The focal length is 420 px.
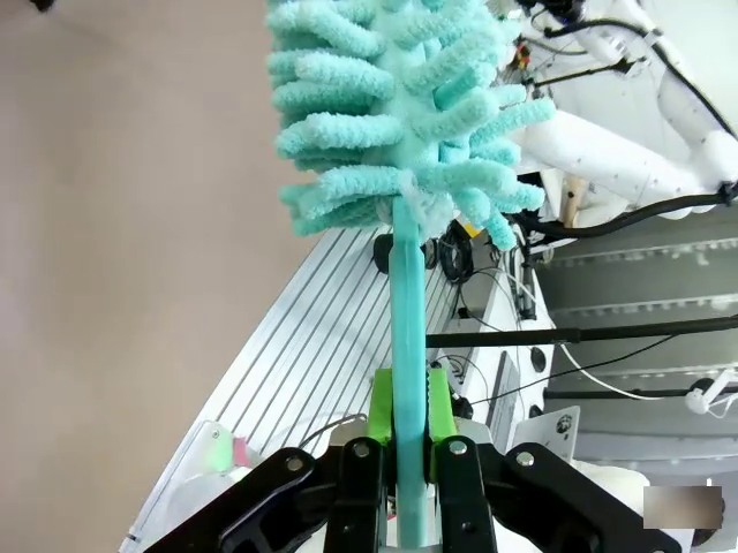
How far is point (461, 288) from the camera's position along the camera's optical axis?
3.524ft

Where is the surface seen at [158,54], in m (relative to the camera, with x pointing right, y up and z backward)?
(-0.200, 0.216, -0.318)

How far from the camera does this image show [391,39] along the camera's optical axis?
10.3 centimetres

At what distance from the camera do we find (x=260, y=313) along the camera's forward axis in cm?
40.5

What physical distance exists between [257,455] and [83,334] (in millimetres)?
334

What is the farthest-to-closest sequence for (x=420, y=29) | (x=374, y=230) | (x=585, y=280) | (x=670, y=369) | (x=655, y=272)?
(x=585, y=280)
(x=655, y=272)
(x=670, y=369)
(x=374, y=230)
(x=420, y=29)

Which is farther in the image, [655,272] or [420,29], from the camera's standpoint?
[655,272]

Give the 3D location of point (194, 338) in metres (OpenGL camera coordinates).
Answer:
(-0.155, -0.048, -0.343)

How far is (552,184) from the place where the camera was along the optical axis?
6.498 ft

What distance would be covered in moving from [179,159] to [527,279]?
107.5 cm

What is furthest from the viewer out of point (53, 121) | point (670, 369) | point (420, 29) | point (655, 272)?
point (655, 272)

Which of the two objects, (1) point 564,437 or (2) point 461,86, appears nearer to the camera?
(2) point 461,86

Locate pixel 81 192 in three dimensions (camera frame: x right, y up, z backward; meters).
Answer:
(-0.224, 0.070, -0.265)

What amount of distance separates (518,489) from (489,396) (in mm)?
898

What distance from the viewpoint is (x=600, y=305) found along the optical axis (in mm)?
2898

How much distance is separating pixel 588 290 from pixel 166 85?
3355mm

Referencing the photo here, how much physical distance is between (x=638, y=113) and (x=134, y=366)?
356.4 centimetres

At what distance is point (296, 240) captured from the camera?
453 millimetres

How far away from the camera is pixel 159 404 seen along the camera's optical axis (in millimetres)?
307

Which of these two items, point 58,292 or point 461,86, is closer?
point 461,86

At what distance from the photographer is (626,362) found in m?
2.491

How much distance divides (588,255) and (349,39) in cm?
370.8

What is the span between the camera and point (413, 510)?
109mm
